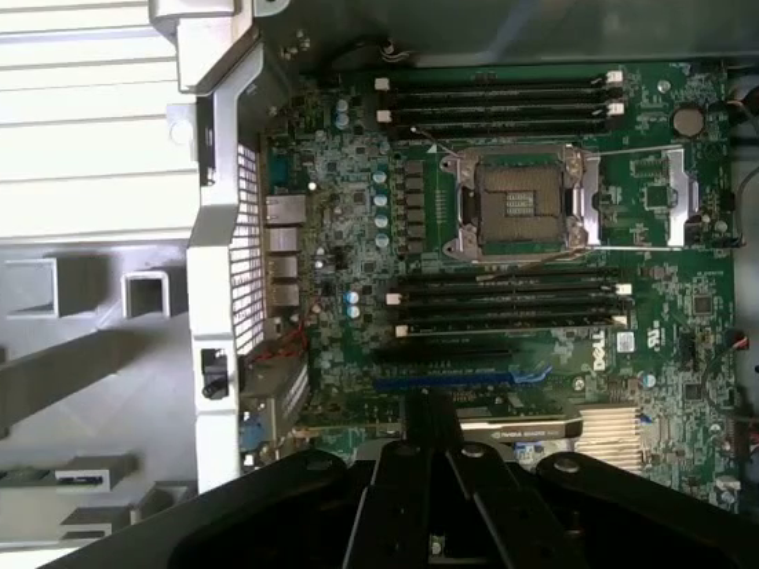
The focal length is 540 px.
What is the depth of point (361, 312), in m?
0.36
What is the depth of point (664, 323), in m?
0.36
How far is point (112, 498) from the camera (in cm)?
37.1
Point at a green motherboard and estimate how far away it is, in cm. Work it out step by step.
Position in the image: (569, 331)
Endpoints: (299, 290), (733, 285)
Apparent size = √((733 − 299)² + (290 − 285)²) = 434 px
True size ≈ 29.0 cm
Depth = focal length × true size / apparent size = 540 × 29.0 / 434 = 36.1 cm
